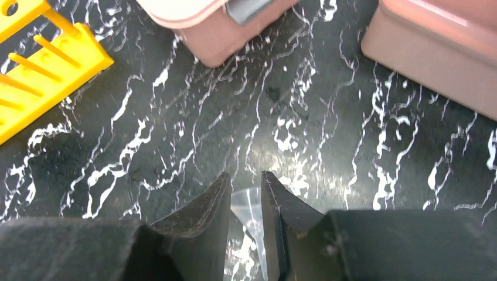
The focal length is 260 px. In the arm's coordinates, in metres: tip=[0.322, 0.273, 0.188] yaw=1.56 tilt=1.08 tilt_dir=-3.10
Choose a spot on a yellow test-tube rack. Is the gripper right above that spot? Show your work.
Yellow test-tube rack: pixel (50, 73)
Where the gripper would land: (259, 186)
Error right in the picture ≈ -0.273 m
Error up in the picture ≈ 0.148 m
Picture right, in the arm's axes = (cos(yaw), sin(yaw)) = (cos(1.56), sin(1.56)) = (0.011, 1.000)
Picture up, in the arm's axes = (-sin(yaw), cos(yaw)) = (-1.000, 0.011)
Move = error right * picture right + error up * picture up = -0.273 * (0.011, 1.000) + 0.148 * (-1.000, 0.011) = (-0.151, -0.271) m
Target = tip + move = (0.322, 0.273) + (-0.151, -0.271) = (0.171, 0.002) m
Length of the move = sqrt((-0.151)^2 + (-0.271)^2) = 0.310 m
Lined up (within 0.02 m)? 0.310 >= 0.02, so no
